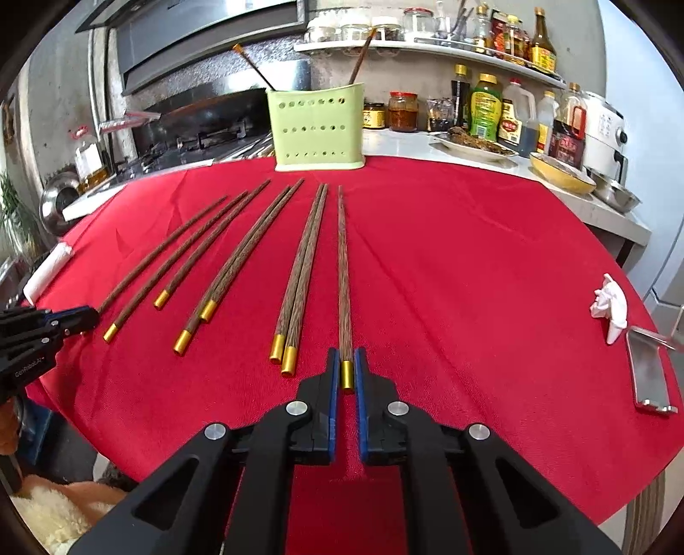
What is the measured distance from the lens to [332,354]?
0.117 meters

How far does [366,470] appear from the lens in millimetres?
95

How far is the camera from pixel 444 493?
0.143 feet

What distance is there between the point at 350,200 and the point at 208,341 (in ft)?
0.681

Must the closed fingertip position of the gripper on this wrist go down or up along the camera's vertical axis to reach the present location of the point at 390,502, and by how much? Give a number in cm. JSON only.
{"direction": "down", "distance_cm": 5.2}

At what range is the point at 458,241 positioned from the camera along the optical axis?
0.218 meters

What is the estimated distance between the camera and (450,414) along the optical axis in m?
0.111

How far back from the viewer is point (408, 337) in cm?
14.7

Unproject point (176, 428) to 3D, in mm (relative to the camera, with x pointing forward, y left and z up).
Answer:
(104, 89, -72)

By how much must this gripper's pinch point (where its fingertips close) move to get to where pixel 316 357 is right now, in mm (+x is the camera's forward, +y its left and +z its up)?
(10, 16, 1)

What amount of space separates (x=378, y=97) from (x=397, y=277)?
30.85 inches

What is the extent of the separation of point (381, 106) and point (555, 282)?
0.748 meters

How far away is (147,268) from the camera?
0.674ft

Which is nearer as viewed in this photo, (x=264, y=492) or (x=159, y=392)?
(x=264, y=492)

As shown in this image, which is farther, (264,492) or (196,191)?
(196,191)

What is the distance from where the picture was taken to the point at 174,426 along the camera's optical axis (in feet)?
0.342

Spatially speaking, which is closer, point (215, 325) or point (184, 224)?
point (215, 325)

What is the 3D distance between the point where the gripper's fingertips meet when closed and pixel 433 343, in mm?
52

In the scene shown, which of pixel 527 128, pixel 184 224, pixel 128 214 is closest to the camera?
pixel 184 224

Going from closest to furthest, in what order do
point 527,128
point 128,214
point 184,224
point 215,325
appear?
point 215,325 → point 184,224 → point 128,214 → point 527,128

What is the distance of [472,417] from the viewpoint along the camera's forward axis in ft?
0.356

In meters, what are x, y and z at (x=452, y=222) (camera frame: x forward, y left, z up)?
(0.243, -0.108, 0.070)

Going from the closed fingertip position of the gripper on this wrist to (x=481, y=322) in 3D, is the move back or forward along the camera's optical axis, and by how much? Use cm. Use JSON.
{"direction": "forward", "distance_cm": 2.3}

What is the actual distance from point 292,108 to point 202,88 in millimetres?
791

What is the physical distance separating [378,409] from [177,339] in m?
0.139

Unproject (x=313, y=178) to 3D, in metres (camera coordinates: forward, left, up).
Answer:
(0.339, 0.043, 0.157)

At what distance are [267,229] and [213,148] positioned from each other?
1.844 feet
